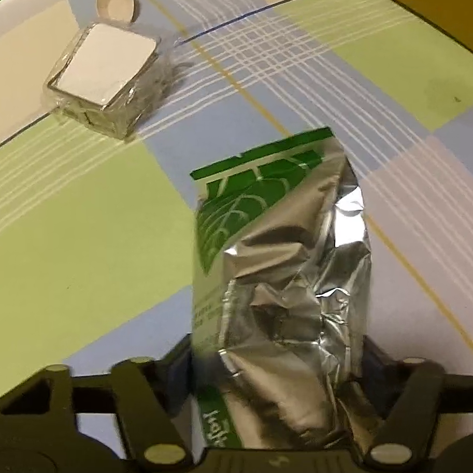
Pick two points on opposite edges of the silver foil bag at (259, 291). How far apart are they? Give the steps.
Actual span ≈ 6.4 cm
Edges: (193, 295), (368, 287)
Span in the image = √((368 − 193)² + (295 − 287)²) = 175 px
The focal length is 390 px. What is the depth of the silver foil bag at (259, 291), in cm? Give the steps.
Distance from the camera = focal length × actual span ÷ span in the image = 390 × 6.4 ÷ 175 = 14.3 cm
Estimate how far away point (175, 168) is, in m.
0.209
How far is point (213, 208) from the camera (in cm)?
14.5
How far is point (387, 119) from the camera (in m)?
0.224
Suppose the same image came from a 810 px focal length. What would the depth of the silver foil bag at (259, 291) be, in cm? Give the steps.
Distance from the camera = focal length × actual span ÷ span in the image = 810 × 6.4 ÷ 175 = 29.6 cm
